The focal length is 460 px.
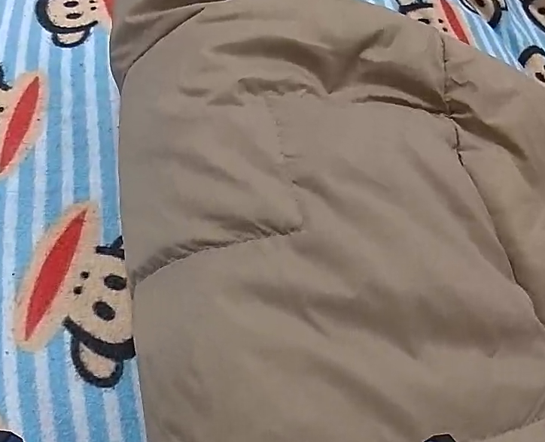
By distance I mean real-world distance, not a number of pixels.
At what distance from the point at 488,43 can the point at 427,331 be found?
1.072ft

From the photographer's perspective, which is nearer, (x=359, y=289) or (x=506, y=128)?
(x=359, y=289)

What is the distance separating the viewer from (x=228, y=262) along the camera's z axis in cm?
13.3

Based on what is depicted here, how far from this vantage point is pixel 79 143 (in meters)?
0.237

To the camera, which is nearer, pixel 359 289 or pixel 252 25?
pixel 359 289

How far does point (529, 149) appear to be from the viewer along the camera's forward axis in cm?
16.1

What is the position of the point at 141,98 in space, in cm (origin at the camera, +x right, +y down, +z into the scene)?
(-4.8, -4.8, 16.9)

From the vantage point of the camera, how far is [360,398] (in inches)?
4.58

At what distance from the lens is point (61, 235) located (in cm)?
21.2

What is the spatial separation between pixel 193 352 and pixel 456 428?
81 millimetres

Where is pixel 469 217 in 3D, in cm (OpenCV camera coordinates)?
(6.5, -0.3, 14.4)

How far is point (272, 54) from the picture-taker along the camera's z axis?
0.531 feet

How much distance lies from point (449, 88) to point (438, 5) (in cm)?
24.0

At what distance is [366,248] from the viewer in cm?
13.3

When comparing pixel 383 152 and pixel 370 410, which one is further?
pixel 383 152

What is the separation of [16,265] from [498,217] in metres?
0.208

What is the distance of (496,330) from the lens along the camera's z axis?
132 millimetres

